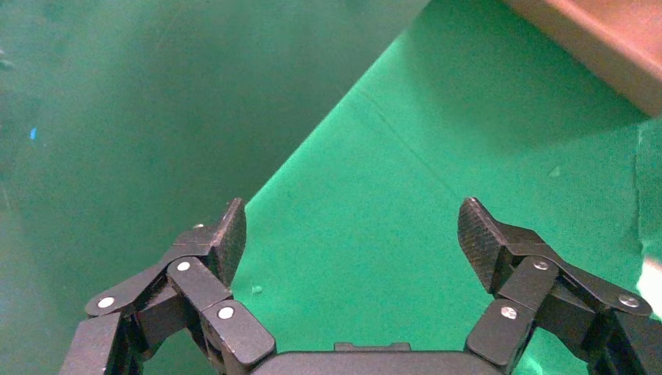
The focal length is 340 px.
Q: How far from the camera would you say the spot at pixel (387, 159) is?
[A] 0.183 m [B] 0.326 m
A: B
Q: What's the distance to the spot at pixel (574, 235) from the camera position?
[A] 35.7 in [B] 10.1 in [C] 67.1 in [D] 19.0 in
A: B
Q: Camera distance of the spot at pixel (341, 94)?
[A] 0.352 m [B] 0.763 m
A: A
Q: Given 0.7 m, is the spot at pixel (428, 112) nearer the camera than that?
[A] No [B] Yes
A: B
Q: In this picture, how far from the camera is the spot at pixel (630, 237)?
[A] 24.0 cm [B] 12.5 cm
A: A
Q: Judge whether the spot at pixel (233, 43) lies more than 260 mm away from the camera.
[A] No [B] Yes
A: B
